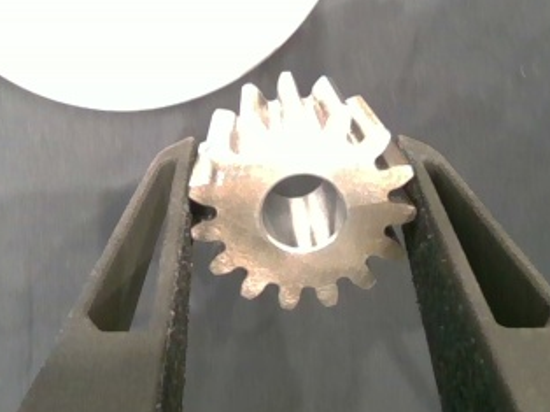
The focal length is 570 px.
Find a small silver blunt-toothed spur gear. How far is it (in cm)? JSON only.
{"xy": [328, 227], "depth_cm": 10.9}
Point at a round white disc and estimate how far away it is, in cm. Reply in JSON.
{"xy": [118, 27], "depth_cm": 16.8}
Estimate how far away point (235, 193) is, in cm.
10.1
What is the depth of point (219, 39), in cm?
16.7
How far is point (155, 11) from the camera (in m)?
0.167
